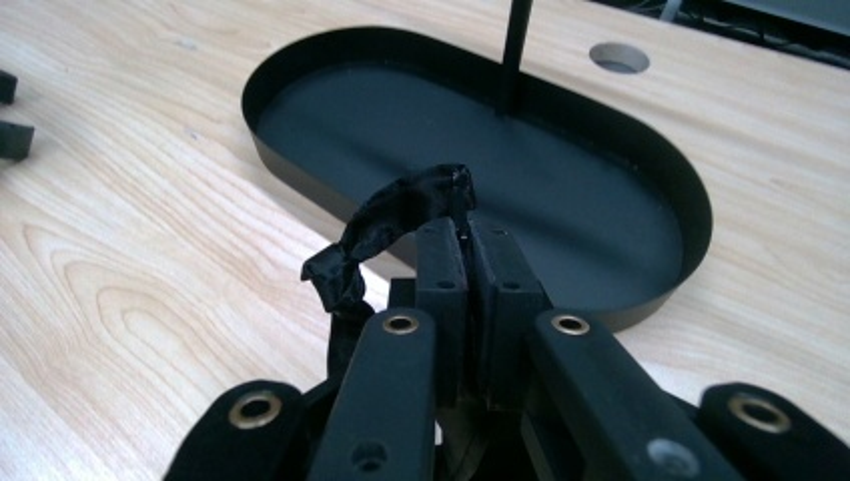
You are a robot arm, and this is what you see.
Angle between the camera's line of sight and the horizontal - 53 deg
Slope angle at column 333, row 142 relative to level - 1 deg
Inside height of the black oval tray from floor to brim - 26 millimeters
